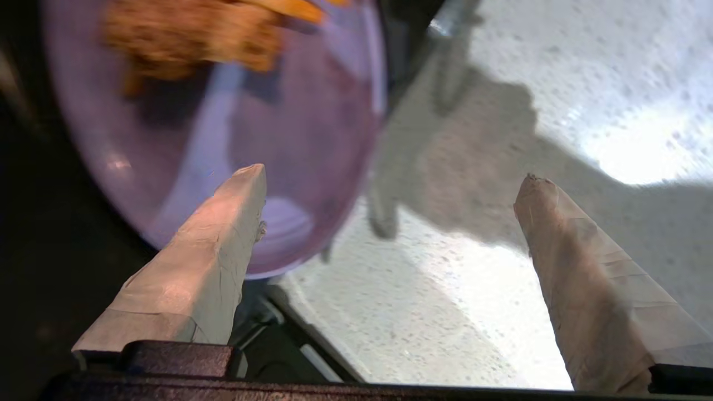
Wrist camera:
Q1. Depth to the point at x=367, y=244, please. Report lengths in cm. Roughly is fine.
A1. approx. 26 centimeters

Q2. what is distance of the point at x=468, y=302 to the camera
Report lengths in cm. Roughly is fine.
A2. approx. 24 centimeters

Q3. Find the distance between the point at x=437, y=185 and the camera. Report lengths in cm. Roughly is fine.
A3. approx. 23 centimeters

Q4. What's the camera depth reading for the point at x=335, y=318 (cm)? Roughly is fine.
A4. approx. 29 centimeters

